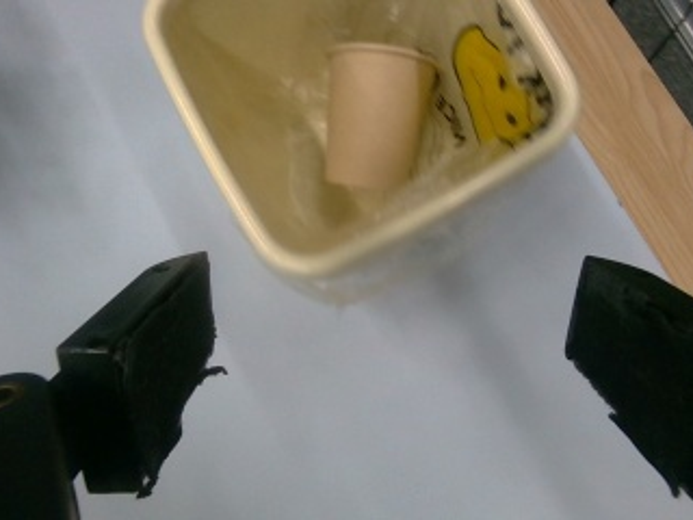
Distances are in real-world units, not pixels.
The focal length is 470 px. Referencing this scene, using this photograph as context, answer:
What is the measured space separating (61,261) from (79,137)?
95 millimetres

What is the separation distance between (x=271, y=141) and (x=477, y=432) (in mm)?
248

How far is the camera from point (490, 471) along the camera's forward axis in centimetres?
32.4

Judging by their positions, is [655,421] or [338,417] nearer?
[655,421]

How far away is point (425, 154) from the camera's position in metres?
0.334

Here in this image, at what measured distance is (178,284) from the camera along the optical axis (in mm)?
82

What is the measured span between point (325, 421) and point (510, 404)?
12.9 cm

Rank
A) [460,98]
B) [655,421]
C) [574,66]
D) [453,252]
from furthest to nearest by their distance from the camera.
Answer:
[574,66]
[453,252]
[460,98]
[655,421]

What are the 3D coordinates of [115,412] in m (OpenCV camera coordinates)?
(-0.033, 0.022, 0.066)

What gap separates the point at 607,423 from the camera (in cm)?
32.7

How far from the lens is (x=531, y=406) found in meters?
0.329

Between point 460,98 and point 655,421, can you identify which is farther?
point 460,98

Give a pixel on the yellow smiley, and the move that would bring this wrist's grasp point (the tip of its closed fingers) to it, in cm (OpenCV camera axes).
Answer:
[488, 72], offset (6.7, -10.6, 13.7)

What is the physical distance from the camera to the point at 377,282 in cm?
33.9

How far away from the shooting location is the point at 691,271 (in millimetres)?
358

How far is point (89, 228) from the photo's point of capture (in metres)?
0.346

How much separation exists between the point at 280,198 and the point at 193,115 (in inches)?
5.08

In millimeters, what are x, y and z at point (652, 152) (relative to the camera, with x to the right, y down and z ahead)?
(242, -85, 370)
